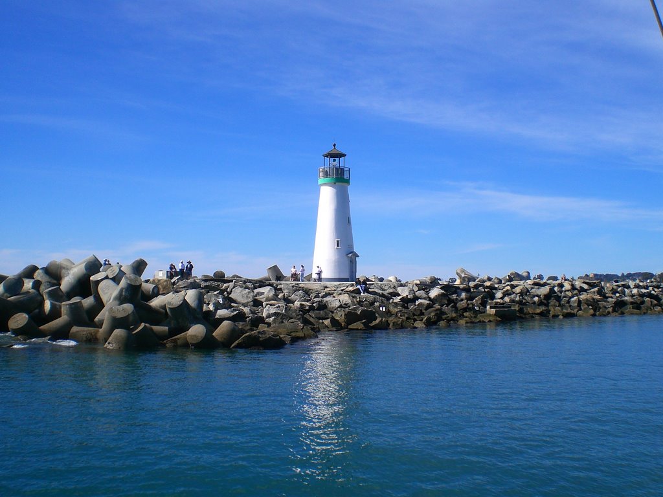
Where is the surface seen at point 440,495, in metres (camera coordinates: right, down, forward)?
(1.58, 3.58, 8.59)

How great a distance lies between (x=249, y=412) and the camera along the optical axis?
41.2 ft

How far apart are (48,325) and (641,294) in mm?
44814

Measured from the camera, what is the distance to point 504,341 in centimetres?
2469

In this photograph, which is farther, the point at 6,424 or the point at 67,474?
the point at 6,424

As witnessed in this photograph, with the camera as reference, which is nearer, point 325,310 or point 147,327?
point 147,327

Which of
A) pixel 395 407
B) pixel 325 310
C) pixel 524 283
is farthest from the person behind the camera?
pixel 524 283

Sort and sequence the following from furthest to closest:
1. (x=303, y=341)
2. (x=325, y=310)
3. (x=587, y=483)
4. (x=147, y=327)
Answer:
(x=325, y=310)
(x=303, y=341)
(x=147, y=327)
(x=587, y=483)

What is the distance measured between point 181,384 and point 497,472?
8.43 metres

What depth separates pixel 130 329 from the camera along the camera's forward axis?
20031mm

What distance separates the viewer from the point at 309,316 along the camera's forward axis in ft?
91.1

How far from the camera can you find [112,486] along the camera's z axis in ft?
28.6

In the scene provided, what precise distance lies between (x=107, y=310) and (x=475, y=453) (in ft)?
47.9

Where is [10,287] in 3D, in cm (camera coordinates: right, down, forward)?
(-1271, 155, 2345)

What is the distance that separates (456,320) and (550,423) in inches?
830

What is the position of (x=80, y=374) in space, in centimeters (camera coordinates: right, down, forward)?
(-666, 334, 1574)

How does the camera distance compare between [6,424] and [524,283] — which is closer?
[6,424]

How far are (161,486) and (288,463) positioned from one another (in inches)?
82.3

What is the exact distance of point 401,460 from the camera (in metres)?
9.92

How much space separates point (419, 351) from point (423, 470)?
1198 cm

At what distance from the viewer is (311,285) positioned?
3631cm

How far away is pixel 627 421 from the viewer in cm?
1225

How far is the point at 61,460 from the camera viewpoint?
9.73m
